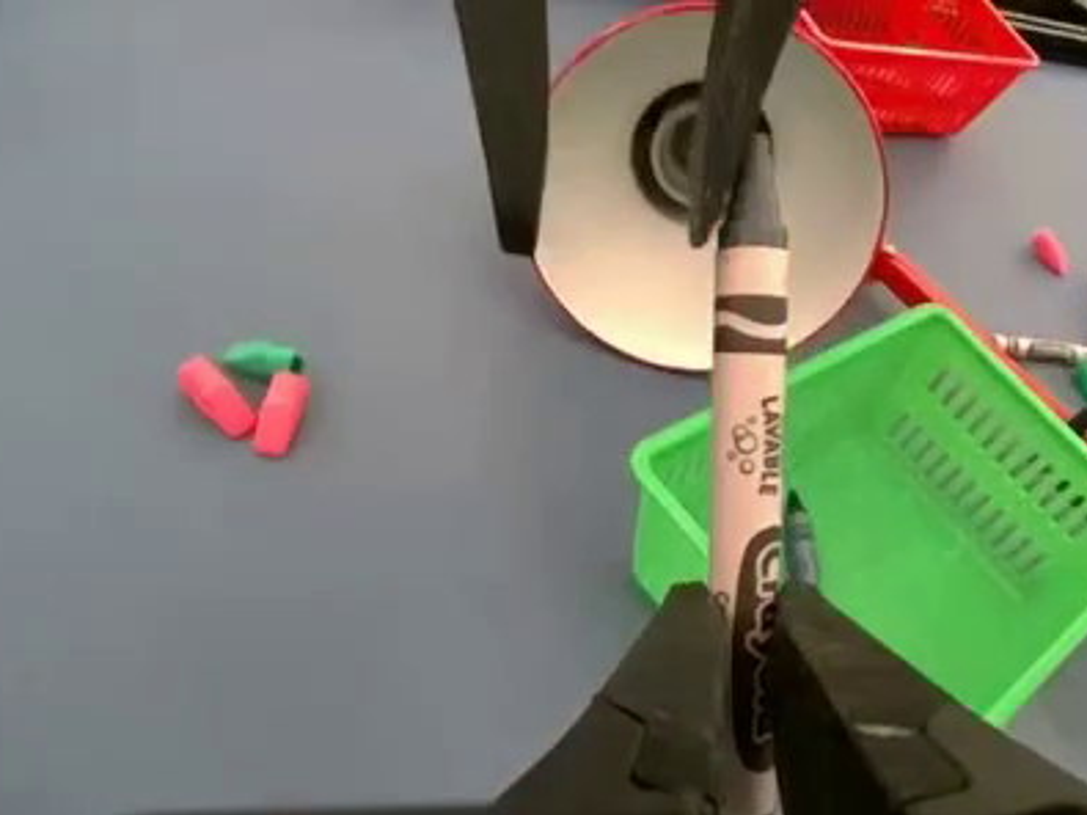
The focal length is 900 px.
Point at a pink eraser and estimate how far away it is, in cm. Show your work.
Position in the image: (207, 386)
Edges: (183, 362), (249, 428)
Size in pixels = sqrt((249 - 183)^2 + (428 - 362)^2) = 93 px
True size ≈ 2.7 cm
Depth = focal length * true size / size in pixels = 900 * 2.7 / 93 = 26.1 cm
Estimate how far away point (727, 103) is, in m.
0.094
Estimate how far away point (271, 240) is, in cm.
31.2
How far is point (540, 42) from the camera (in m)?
0.090
